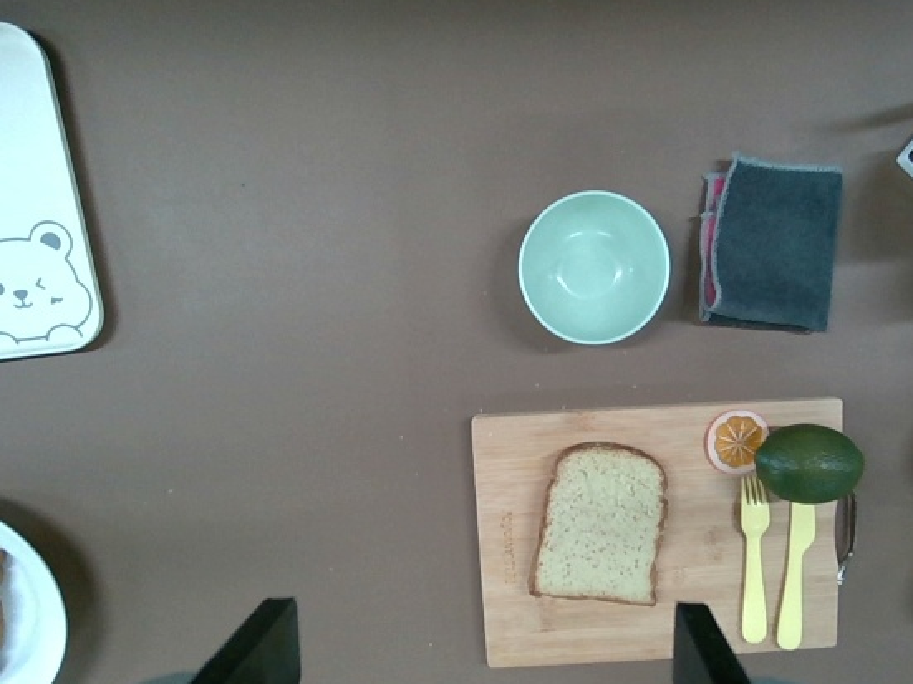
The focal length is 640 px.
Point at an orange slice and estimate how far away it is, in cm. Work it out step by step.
Pixel: (738, 433)
Endpoints: (722, 469), (746, 411)
Apparent span = √((746 − 722)² + (469 − 411)²) = 63 px
Physical span ≈ 5.6 cm
Depth = focal length × physical span ÷ apparent span = 640 × 5.6 ÷ 63 = 56.9 cm
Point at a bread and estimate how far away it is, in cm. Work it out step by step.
Pixel: (605, 499)
Endpoints: (592, 597), (610, 442)
Apparent span = √((610 − 592)² + (597 − 442)²) = 156 px
Physical span ≈ 14.5 cm
Depth = focal length × physical span ÷ apparent span = 640 × 14.5 ÷ 156 = 59.5 cm
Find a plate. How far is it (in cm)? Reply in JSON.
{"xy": [35, 613], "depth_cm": 57.6}
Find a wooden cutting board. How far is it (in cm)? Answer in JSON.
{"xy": [532, 631], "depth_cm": 59.5}
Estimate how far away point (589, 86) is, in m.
0.541
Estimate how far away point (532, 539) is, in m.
0.582
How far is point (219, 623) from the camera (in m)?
0.599
